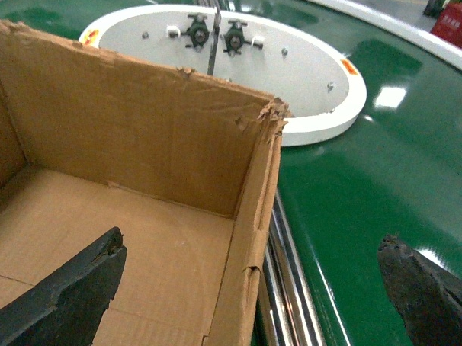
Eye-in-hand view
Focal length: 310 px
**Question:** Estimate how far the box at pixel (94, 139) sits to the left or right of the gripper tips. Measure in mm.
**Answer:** About 166 mm left.

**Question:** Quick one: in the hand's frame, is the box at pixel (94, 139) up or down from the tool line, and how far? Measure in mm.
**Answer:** Move the gripper 82 mm down.

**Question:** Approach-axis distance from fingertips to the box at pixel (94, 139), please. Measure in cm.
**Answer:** The box at pixel (94, 139): 25.3 cm.

